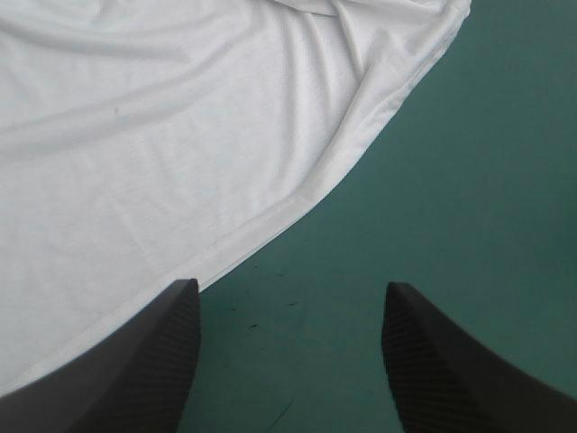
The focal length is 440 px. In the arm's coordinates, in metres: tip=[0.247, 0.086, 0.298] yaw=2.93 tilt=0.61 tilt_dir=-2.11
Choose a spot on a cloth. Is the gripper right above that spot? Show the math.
Cloth: at (175, 130)
Spot straight below the gripper: (223, 298)
Error right in the image ≈ -0.043 m
Error up in the image ≈ 0.124 m
Image right, in the arm's axes = (cos(yaw), sin(yaw)) = (cos(2.93), sin(2.93)) = (-0.978, 0.210)
Image up, in the arm's axes = (-sin(yaw), cos(yaw)) = (-0.210, -0.978)
Move = error right · image right + error up · image up = -0.043 · (-0.978, 0.210) + 0.124 · (-0.210, -0.978) = (0.016, -0.130) m
Goal = tip + move = (0.247, 0.086) + (0.016, -0.130) = (0.263, -0.044) m
Distance to move = √(0.016² + (-0.130)²) = 0.131 m
Lined up (within 0.02 m)? 0.131 ≥ 0.02, so no
